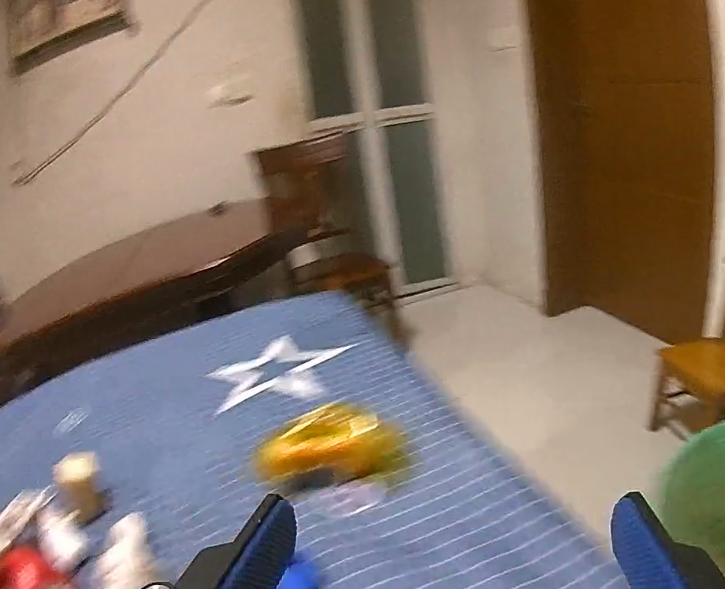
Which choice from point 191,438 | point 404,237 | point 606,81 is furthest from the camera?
point 404,237

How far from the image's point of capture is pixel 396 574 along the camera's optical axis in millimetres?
229

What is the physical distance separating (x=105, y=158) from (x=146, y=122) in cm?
22.9

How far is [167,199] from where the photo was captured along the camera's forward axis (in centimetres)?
195.4

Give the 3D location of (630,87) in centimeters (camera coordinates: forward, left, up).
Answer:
(142.7, -92.2, 81.0)

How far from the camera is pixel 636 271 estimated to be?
164.9 cm

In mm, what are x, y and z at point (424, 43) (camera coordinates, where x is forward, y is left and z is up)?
(2090, -243, 1240)

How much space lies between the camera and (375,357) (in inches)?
18.73

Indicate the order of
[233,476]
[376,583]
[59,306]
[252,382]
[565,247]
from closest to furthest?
1. [376,583]
2. [233,476]
3. [252,382]
4. [59,306]
5. [565,247]

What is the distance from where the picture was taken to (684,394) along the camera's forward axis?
1.14 meters

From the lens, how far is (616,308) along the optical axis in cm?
182.5

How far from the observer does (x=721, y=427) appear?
271mm

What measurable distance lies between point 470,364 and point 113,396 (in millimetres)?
1434

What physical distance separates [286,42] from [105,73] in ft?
2.67

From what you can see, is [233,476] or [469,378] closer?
[233,476]

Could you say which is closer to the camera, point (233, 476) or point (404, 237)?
point (233, 476)

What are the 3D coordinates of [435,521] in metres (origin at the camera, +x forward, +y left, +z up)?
(0.261, -0.041, -0.136)

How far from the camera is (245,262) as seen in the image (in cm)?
104.9

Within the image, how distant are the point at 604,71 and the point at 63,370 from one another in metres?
1.98

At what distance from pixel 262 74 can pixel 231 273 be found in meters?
1.32

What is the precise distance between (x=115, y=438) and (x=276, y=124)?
5.981 feet

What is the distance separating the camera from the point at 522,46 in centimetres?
168.5
